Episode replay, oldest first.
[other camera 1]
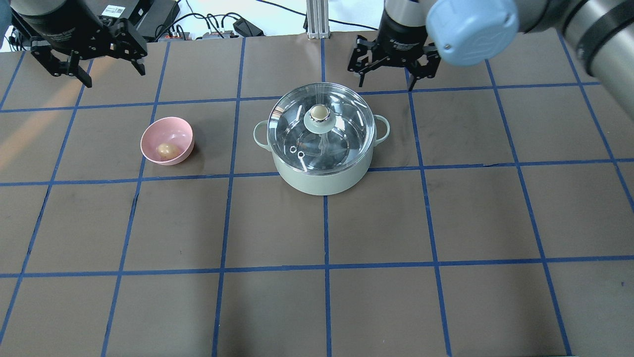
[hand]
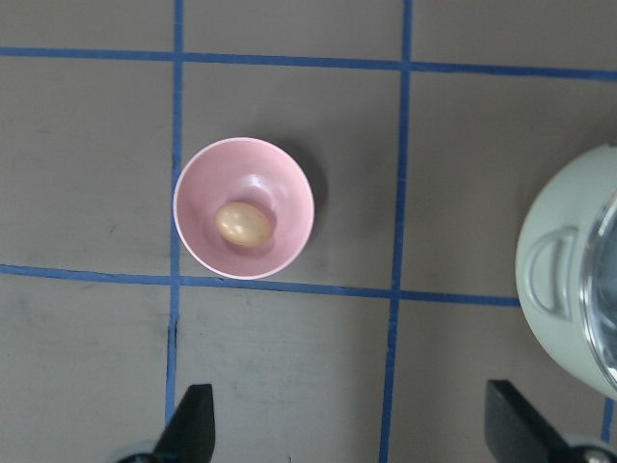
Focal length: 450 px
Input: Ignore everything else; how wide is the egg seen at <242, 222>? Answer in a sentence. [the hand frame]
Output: The span of the egg seen at <242, 222> from edge to edge is 43 millimeters.
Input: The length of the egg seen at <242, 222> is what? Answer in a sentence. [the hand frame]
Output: Measured end to end, the egg seen at <242, 222> is approximately 63 millimeters.
